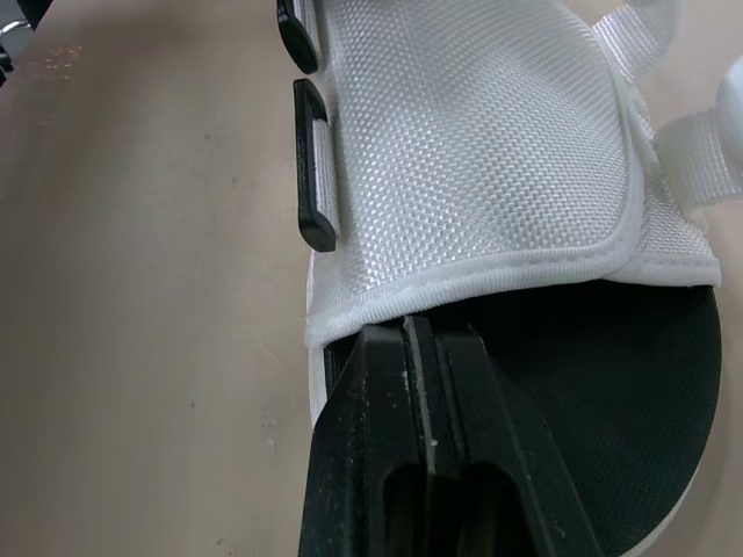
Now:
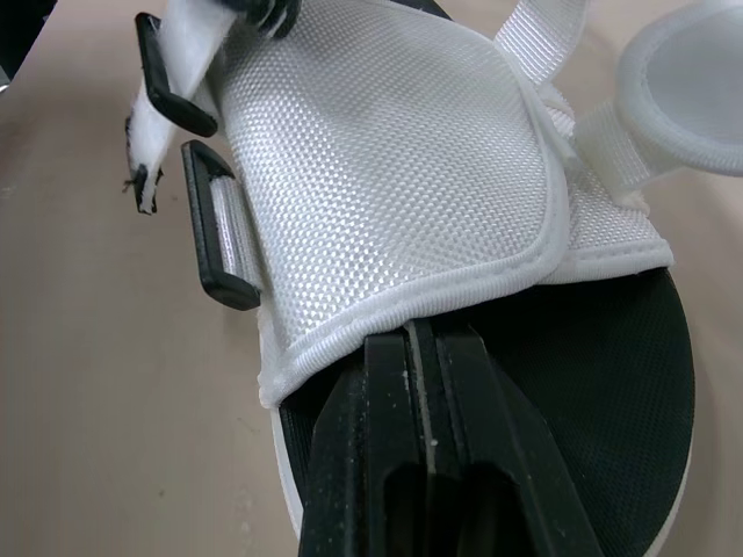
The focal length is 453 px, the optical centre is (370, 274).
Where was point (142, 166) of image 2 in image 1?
moved
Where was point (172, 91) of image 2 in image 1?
moved
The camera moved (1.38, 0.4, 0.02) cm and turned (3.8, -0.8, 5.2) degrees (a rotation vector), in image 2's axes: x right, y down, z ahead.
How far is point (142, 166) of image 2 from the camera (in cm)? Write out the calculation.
In image 1: it moved, so can't triangulate
Depth by eye ≈ 11.6 cm
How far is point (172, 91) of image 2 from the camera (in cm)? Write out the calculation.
In image 1: it moved, so can't triangulate
Depth by eye ≈ 10.1 cm
